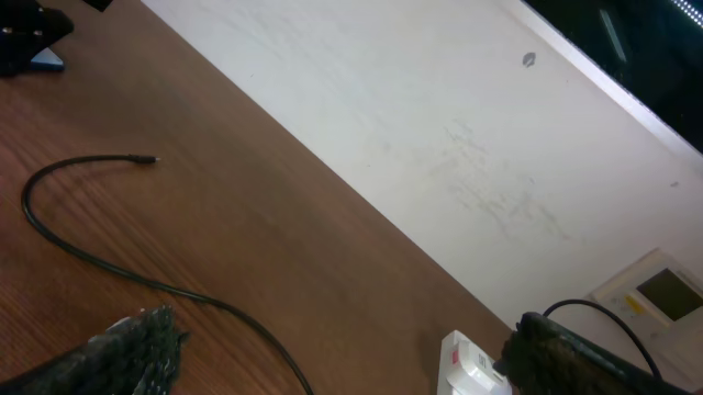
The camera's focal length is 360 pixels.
Question: Estimate the real-world distance between the surface at (x=348, y=343) and the surface at (x=638, y=38).
A: 40 inches
B: 22 inches
C: 12 inches
Answer: B

Question: Report the depth value at the surface at (x=348, y=343).
A: 14 inches
B: 5 inches
C: 8 inches
D: 3 inches
Answer: A

Question: Check if the surface at (x=36, y=52) is closer to camera than the surface at (x=638, y=38).
A: No
B: Yes
Answer: B

Question: What is the distance between the camera and the surface at (x=321, y=243)?
A: 35 inches
B: 9 inches
C: 18 inches
D: 68 inches
Answer: C

